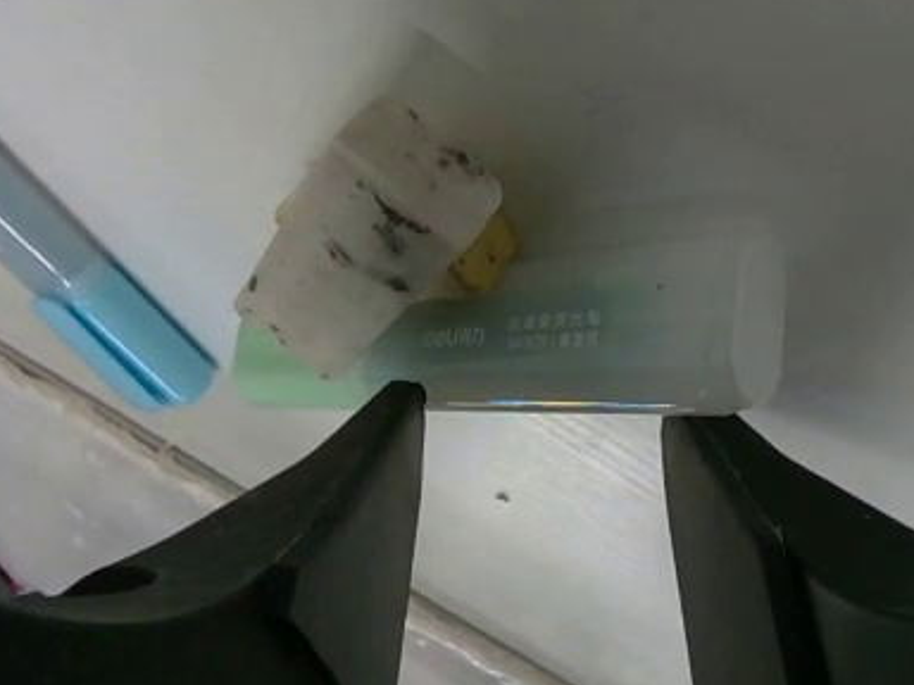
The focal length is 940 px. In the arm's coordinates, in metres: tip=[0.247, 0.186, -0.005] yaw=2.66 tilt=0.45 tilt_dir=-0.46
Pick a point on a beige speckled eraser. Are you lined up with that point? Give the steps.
Beige speckled eraser: at (391, 203)
Spot straight below the gripper: (576, 339)
Offset right in the image ≈ -0.019 m
Offset up in the image ≈ 0.041 m
Image right, in the arm's axes = (cos(yaw), sin(yaw)) = (cos(2.66), sin(2.66)) = (-0.886, 0.463)
Image up, in the arm's axes = (-sin(yaw), cos(yaw)) = (-0.463, -0.886)
Move = offset right × image right + offset up × image up = -0.019 × (-0.886, 0.463) + 0.041 × (-0.463, -0.886) = (-0.002, -0.045) m
New position = tip + move = (0.247, 0.186) + (-0.002, -0.045) = (0.245, 0.141) m
Distance to move = √((-0.002)² + (-0.045)²) = 0.045 m
Lined up (within 0.02 m)? 0.045 ≥ 0.02, so no
